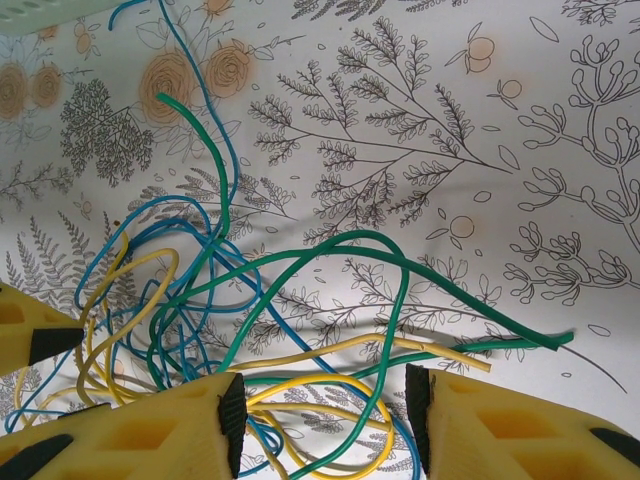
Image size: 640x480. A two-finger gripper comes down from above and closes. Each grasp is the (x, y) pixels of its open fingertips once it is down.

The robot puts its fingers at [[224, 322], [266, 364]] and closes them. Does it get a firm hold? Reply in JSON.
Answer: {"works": true}

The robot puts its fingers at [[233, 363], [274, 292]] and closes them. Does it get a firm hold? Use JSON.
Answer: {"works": false, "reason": "finger_hits_object"}

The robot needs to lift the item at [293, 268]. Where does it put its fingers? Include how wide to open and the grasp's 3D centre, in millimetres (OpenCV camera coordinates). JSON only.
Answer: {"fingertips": [[233, 300], [278, 346]], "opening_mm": 33, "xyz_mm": [-33, 40, 189]}

